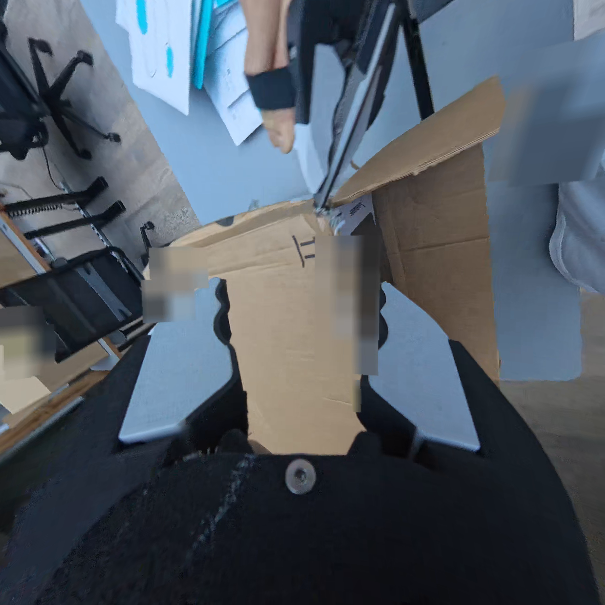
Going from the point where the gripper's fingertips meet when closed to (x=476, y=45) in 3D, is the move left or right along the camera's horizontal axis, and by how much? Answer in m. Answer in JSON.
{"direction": "right", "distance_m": 0.244}

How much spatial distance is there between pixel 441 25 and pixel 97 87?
2258mm

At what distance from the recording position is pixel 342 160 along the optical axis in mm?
203

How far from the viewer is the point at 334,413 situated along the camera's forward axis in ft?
1.391

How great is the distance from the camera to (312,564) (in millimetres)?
39

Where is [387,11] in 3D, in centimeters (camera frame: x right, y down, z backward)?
(5.2, -17.7, -15.5)

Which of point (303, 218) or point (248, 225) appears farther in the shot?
point (248, 225)

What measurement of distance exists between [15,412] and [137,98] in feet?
6.776

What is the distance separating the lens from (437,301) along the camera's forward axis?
546 mm

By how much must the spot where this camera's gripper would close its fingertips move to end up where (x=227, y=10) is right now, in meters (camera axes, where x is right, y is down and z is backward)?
(-0.122, -0.465, -0.271)

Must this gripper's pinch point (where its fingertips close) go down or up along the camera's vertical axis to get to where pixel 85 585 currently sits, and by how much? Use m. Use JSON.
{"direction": "down", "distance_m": 0.052}

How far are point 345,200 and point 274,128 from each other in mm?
88

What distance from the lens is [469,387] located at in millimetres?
72

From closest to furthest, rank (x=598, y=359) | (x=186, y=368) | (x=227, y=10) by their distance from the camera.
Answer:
(x=186, y=368) → (x=227, y=10) → (x=598, y=359)

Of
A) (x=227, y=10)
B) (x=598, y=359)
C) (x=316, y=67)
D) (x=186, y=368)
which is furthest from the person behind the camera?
(x=598, y=359)

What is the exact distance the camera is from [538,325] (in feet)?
1.628

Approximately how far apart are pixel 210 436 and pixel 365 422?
0.045m

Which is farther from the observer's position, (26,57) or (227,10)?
(26,57)

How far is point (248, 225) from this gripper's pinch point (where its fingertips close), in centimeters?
21.5

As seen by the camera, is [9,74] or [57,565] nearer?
[57,565]

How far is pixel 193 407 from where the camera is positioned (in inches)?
2.54

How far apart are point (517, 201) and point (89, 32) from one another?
241.5 centimetres

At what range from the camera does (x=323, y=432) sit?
0.465m

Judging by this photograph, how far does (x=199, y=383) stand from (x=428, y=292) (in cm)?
56.3

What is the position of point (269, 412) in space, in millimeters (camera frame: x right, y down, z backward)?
(-67, 224, -519)

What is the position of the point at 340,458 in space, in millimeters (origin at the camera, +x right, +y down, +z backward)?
(8, 32, -52)

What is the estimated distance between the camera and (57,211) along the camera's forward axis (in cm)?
261.5
